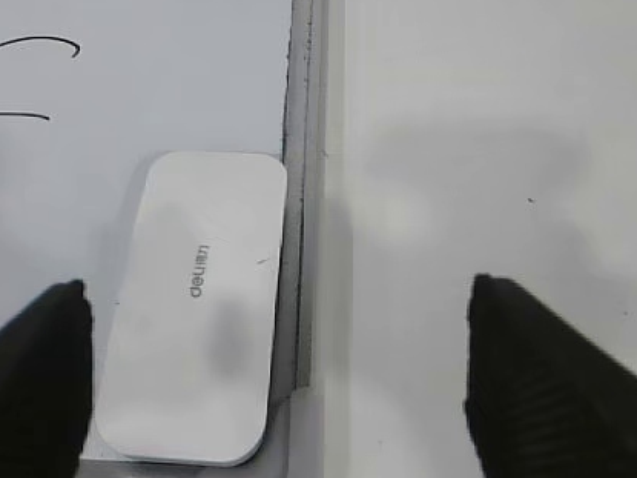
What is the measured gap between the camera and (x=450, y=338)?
0.322m

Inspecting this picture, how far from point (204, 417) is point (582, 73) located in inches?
10.38

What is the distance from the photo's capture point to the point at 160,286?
0.288 meters

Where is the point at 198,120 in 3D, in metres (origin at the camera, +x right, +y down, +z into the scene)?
(-0.059, -0.058, 0.367)

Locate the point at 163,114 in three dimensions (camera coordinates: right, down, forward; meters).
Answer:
(-0.077, -0.062, 0.369)

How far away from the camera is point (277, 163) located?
32.7 cm

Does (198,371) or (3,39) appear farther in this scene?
(3,39)

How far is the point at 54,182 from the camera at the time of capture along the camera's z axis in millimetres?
349

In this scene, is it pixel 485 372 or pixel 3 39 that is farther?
pixel 3 39

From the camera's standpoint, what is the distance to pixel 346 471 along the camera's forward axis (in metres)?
0.296

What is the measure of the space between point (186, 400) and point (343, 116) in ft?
0.564

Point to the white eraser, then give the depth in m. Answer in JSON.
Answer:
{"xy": [191, 305], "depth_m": 0.285}

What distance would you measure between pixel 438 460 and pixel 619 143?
0.590 feet

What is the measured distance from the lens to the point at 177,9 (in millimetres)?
405

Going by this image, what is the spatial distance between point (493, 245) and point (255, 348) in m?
0.127

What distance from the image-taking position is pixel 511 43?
0.405 m

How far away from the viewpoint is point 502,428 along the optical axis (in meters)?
0.108

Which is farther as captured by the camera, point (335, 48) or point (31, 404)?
point (335, 48)
